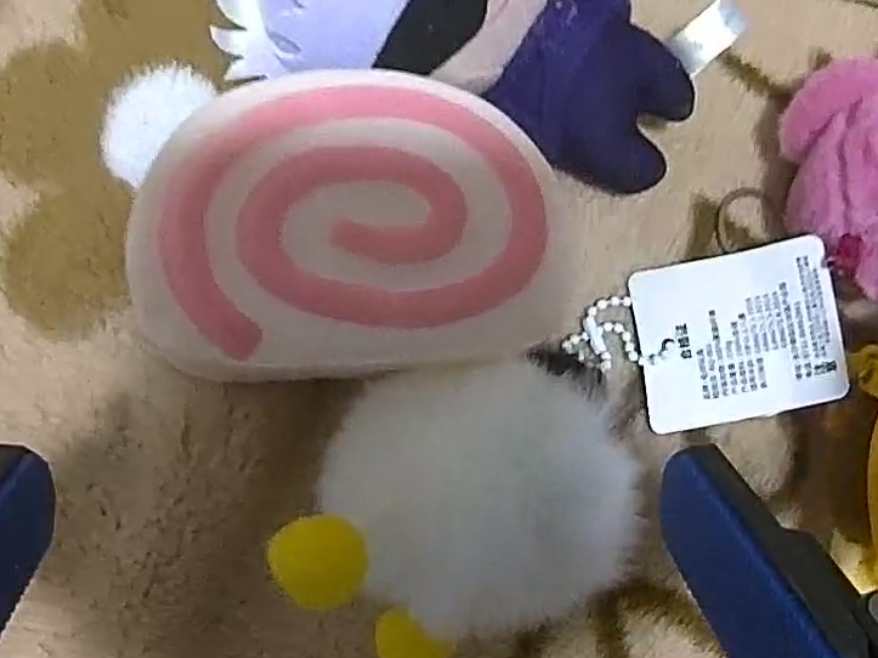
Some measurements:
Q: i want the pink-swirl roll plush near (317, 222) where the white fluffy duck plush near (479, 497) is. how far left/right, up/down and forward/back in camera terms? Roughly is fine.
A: right: 1 inch, then down: 2 inches, then back: 0 inches
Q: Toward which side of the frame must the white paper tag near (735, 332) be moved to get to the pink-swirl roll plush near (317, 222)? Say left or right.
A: left
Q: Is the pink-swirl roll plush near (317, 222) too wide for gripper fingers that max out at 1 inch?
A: yep
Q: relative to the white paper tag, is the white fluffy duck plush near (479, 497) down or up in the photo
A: down
